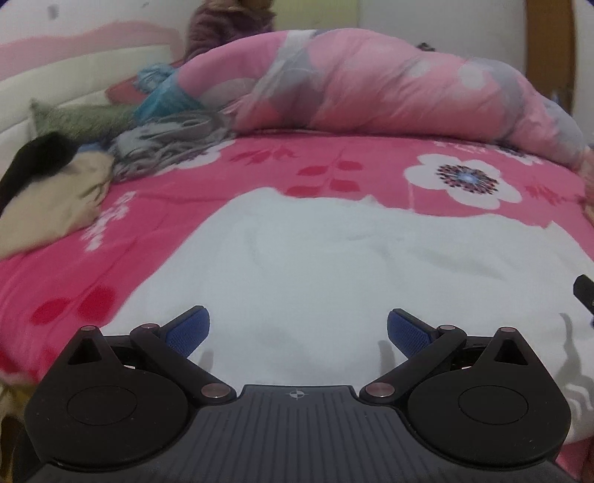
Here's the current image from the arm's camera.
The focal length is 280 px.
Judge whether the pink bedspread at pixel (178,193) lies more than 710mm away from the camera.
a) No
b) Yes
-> a) No
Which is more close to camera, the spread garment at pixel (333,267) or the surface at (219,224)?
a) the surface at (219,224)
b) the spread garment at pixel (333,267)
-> b) the spread garment at pixel (333,267)
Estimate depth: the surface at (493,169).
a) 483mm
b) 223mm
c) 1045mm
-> a) 483mm
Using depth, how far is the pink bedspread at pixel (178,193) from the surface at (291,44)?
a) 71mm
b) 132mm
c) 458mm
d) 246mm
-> c) 458mm
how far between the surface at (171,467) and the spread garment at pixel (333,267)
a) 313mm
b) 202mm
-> b) 202mm
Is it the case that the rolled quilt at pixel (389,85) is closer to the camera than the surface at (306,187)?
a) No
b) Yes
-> a) No
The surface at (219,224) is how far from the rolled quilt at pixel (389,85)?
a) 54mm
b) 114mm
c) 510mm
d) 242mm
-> c) 510mm
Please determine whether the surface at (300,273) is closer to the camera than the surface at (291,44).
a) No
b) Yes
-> b) Yes
